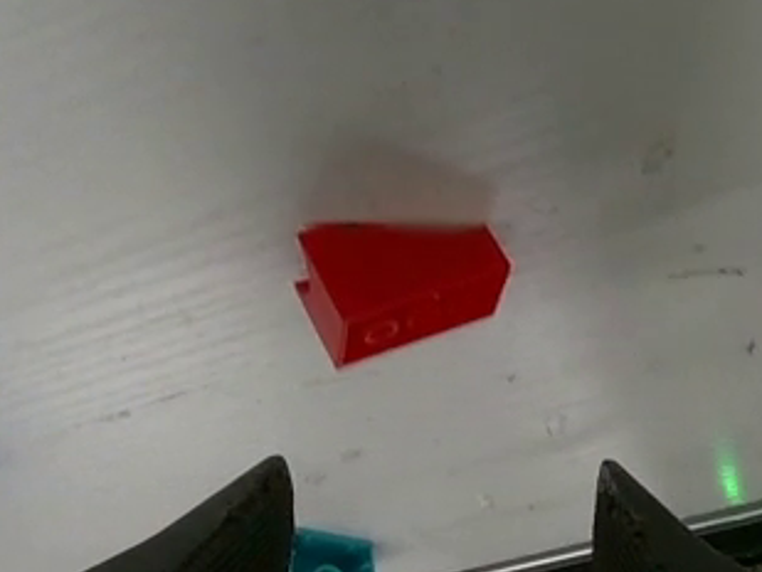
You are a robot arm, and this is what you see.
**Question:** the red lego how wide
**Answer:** 2.0cm

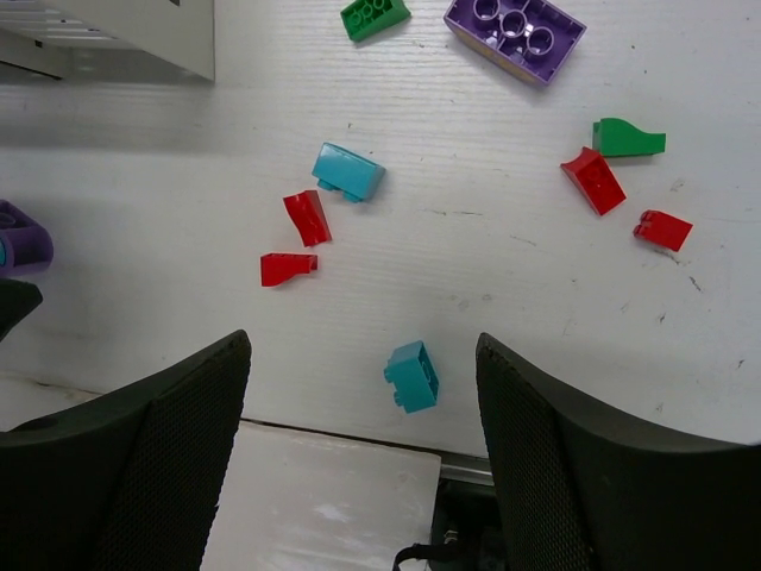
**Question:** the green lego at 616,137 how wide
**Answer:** 1.6cm

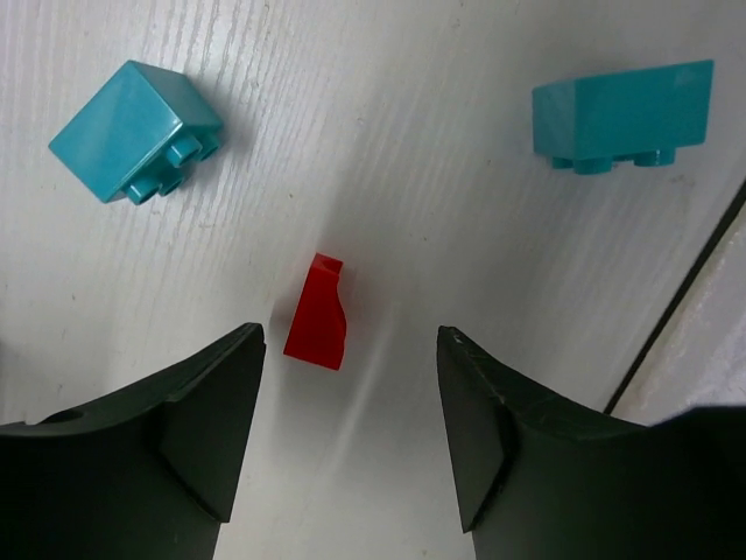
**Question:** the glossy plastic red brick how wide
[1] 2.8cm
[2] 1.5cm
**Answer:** 2

